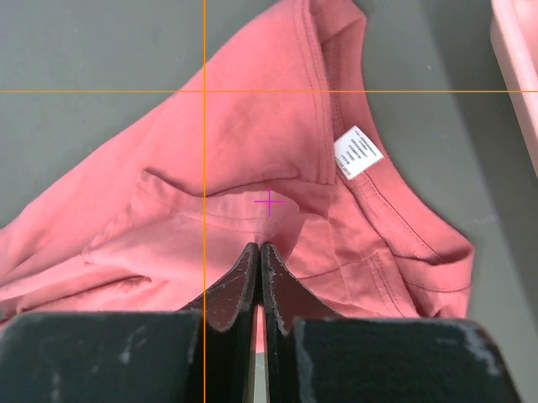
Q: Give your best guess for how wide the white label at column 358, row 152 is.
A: approx. 2.5 cm
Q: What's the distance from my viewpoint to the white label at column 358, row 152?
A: approx. 20.3 cm
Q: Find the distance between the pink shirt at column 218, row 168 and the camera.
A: approx. 24.3 cm
